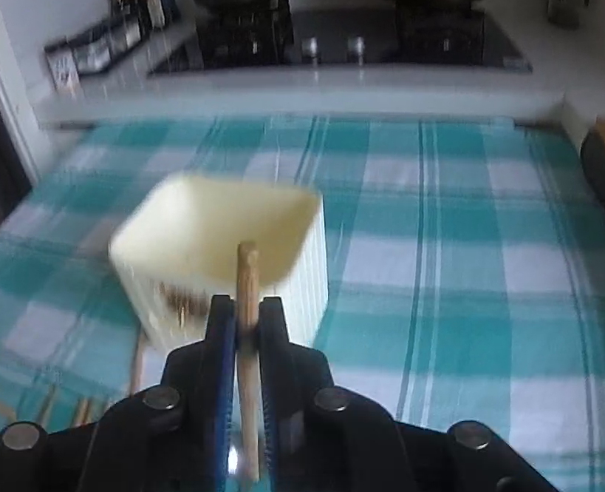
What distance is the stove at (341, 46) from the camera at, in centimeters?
~82.1 cm
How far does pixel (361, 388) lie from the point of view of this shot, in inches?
~15.2 in
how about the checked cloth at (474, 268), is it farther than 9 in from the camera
Yes
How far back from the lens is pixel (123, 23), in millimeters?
~957 mm
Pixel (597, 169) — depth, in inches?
~20.3 in
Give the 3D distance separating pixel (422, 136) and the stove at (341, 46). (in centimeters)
~28.2 cm
